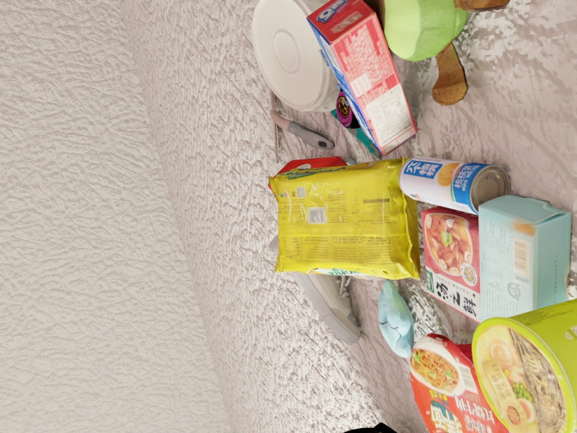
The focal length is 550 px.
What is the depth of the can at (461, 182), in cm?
61.5
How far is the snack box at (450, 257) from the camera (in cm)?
64.7
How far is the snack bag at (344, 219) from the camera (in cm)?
75.3
